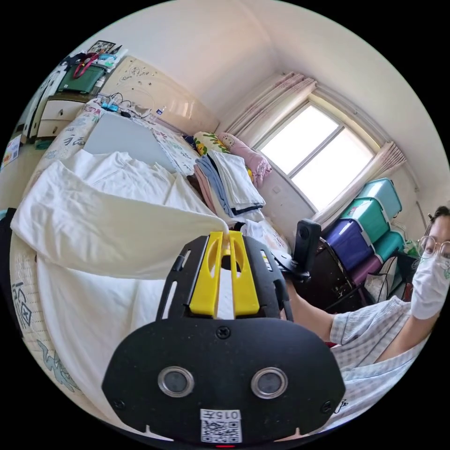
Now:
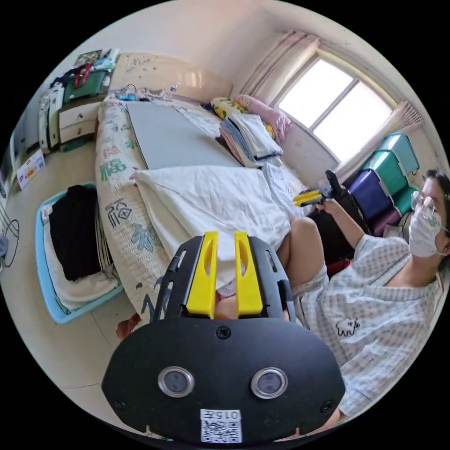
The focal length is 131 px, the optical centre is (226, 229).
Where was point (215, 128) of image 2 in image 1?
[191, 164]
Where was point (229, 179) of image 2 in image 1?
hidden
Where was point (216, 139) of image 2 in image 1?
[187, 178]
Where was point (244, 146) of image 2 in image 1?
[221, 193]
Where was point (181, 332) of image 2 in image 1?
on the gripper
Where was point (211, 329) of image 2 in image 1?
on the gripper
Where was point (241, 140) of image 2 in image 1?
[218, 185]
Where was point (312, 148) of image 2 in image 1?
[289, 196]
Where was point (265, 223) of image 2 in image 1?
hidden
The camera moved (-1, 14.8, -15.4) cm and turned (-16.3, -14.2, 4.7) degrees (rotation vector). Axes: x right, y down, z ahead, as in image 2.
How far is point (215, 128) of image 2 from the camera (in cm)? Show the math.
Same point in image 1: (191, 164)
Lens distortion: too large to triangulate
Estimated depth ≈ 87.0 cm
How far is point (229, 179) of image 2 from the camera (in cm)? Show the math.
Same point in image 1: hidden, so can't triangulate
Estimated depth ≈ 45.3 cm
